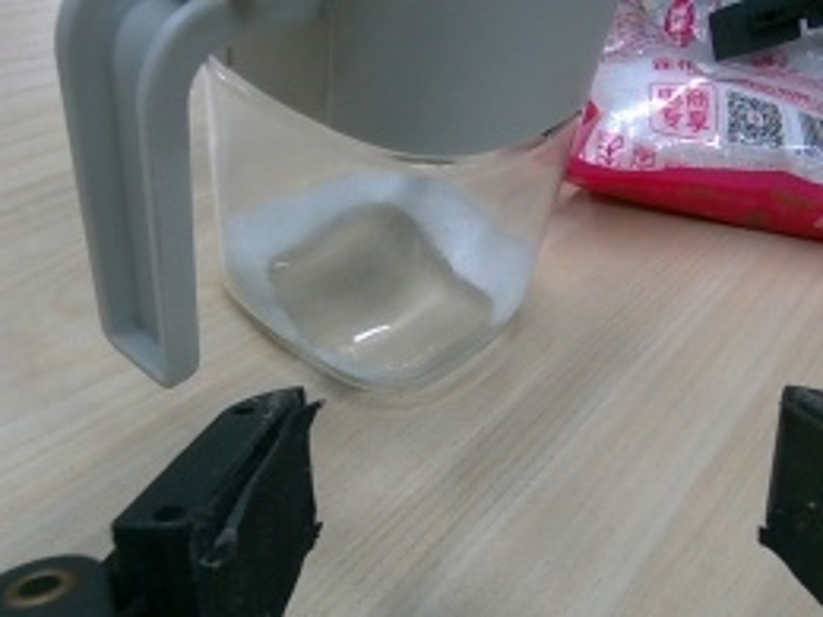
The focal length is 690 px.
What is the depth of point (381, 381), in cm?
17.2
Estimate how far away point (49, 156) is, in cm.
21.0
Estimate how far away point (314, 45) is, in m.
0.110
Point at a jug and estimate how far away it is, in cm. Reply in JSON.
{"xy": [397, 102], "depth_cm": 11.4}
